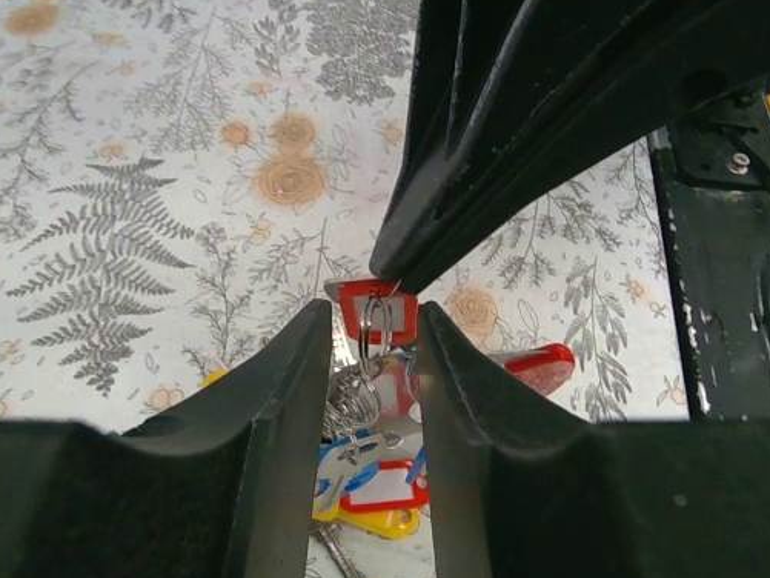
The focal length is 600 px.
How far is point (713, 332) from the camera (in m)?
0.330
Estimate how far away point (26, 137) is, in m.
0.393
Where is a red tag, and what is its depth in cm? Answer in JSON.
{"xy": [369, 289], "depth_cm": 15.9}
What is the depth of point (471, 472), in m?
0.061
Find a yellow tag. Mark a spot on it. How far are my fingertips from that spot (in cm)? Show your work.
Where the fingertips would meet: pixel (369, 310), depth ≈ 14.9 cm
Yellow tag: pixel (397, 523), depth ≈ 27.0 cm
Ahead = object depth − fingertip depth = 27.0 − 14.9 = 12.1 cm
Right of the fingertips ≈ 0.9 cm
Down from the fingertips ≈ 11.2 cm
Total distance = √(ahead² + right² + down²) = √(12.1² + 0.9² + 11.2²) = 16.5 cm
